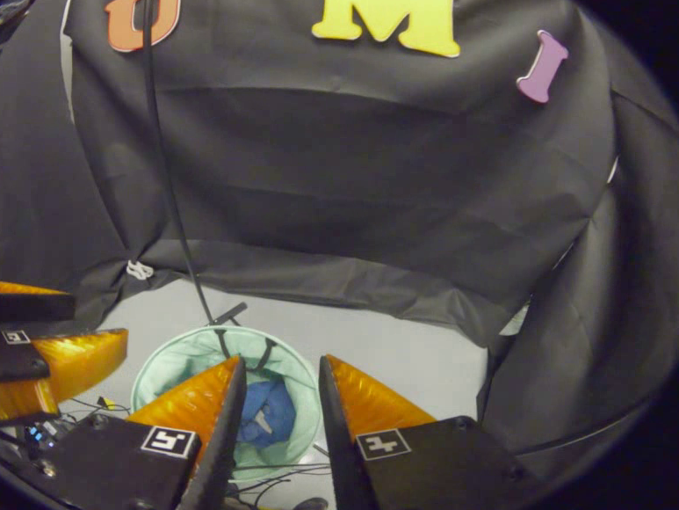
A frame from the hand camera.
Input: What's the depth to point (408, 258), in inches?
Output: Roughly 43.4 inches.
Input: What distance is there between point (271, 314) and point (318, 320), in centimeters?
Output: Roughly 21.4 centimeters.
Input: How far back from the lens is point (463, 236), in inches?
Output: Roughly 38.1 inches.
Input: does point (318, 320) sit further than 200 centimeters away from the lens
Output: No.
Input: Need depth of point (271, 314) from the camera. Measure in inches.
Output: Roughly 49.5 inches.
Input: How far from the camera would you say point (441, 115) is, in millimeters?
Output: Roughly 636 millimeters.
